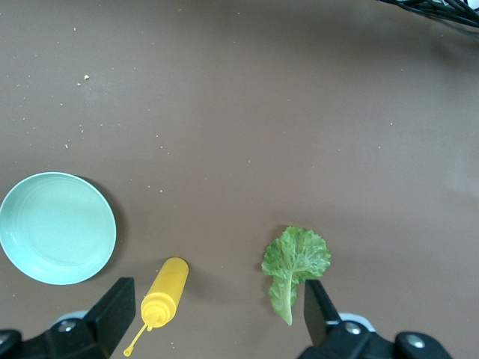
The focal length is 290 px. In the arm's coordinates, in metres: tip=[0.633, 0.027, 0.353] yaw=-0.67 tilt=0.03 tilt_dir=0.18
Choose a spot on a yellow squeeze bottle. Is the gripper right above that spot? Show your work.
Yellow squeeze bottle: at (160, 302)
Where the gripper would land: (229, 195)
Error right in the image: about -0.093 m
Error up in the image: about -0.123 m
Image right, in the arm's axes = (cos(yaw), sin(yaw)) = (cos(-0.67), sin(-0.67)) = (0.784, -0.621)
Image up, in the arm's axes = (-sin(yaw), cos(yaw)) = (0.621, 0.784)
Move = error right * image right + error up * image up = -0.093 * (0.784, -0.621) + (-0.123) * (0.621, 0.784) = (-0.149, -0.039) m
Goal = tip + move = (0.633, 0.027) + (-0.149, -0.039) = (0.484, -0.012) m
Length of the move = sqrt((-0.149)^2 + (-0.039)^2) = 0.154 m
Lined up (within 0.02 m)? 0.154 >= 0.02, so no
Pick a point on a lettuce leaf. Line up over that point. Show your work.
Lettuce leaf: at (296, 258)
Where the gripper would land: (229, 195)
Error right in the image: about 0.118 m
Error up in the image: about -0.112 m
Image right, in the arm's axes = (cos(yaw), sin(yaw)) = (cos(-0.67), sin(-0.67)) = (0.784, -0.621)
Image up, in the arm's axes = (-sin(yaw), cos(yaw)) = (0.621, 0.784)
Move = error right * image right + error up * image up = 0.118 * (0.784, -0.621) + (-0.112) * (0.621, 0.784) = (0.023, -0.161) m
Goal = tip + move = (0.633, 0.027) + (0.023, -0.161) = (0.656, -0.134) m
Length of the move = sqrt(0.023^2 + (-0.161)^2) = 0.163 m
Lined up to begin with (within 0.02 m)? 0.163 >= 0.02, so no
